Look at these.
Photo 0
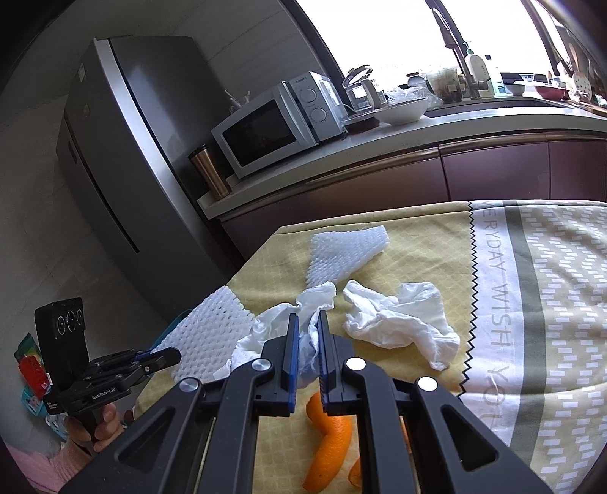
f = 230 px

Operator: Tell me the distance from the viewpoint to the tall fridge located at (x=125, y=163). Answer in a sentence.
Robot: In camera coordinates, the tall fridge located at (x=125, y=163) has a depth of 59.8 cm.
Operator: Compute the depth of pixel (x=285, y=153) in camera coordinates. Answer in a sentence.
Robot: Seen from the camera, pixel (x=285, y=153) lies at a depth of 72.9 cm.
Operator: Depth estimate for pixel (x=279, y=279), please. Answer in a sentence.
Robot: From where the picture was taken, pixel (x=279, y=279) is about 34.0 cm away.
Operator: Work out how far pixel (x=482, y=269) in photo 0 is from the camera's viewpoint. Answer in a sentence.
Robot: The distance between the lens and pixel (x=482, y=269) in photo 0 is 18.7 cm.
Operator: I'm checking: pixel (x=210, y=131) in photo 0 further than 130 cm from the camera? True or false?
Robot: false
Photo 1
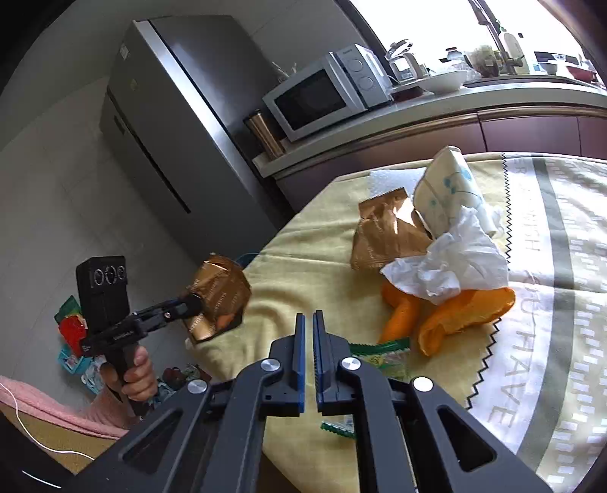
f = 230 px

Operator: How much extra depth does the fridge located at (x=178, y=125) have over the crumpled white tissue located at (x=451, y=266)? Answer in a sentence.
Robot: Taking the crumpled white tissue located at (x=451, y=266) as the reference, the fridge located at (x=178, y=125) is farther away by 54.7 cm.
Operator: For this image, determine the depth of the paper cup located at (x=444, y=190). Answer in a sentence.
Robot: The paper cup located at (x=444, y=190) is at a depth of 16.7 cm.
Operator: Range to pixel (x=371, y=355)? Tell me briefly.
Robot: Pixel (x=371, y=355) has a depth from the camera of 15.0 cm.
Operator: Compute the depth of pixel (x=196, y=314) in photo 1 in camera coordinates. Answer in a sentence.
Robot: The range from the camera to pixel (x=196, y=314) in photo 1 is 21.9 cm.
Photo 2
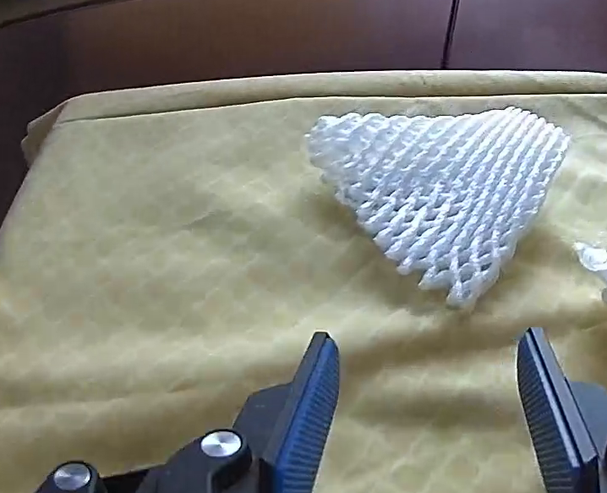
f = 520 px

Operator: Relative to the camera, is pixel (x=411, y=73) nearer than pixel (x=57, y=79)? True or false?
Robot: true
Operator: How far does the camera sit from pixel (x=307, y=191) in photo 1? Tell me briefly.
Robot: Pixel (x=307, y=191) in photo 1 is at a depth of 80.2 cm.
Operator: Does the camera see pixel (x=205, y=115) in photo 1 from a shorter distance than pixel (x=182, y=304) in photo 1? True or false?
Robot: false
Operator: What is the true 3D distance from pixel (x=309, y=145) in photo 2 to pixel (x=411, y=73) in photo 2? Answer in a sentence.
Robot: The distance separating pixel (x=309, y=145) in photo 2 and pixel (x=411, y=73) in photo 2 is roughly 10.9 cm.
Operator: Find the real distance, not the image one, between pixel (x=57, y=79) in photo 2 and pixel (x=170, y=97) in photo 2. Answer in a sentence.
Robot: The direct distance between pixel (x=57, y=79) in photo 2 and pixel (x=170, y=97) in photo 2 works out to 23.6 cm.
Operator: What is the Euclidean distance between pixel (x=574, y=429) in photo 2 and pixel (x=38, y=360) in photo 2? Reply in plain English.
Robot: Straight-line distance, pixel (x=574, y=429) in photo 2 to pixel (x=38, y=360) in photo 2: 17.7 cm.
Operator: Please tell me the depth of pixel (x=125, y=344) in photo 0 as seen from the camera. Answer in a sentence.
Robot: From where the picture was taken, pixel (x=125, y=344) in photo 0 is about 111.1 cm away.
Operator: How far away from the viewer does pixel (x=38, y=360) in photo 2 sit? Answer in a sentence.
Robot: The range from the camera to pixel (x=38, y=360) in photo 2 is 17.5 cm.
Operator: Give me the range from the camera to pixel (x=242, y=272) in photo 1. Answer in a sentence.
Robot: Along the camera's viewing axis, pixel (x=242, y=272) in photo 1 is 22.8 cm out.
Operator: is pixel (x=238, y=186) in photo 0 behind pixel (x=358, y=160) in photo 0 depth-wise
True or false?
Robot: true
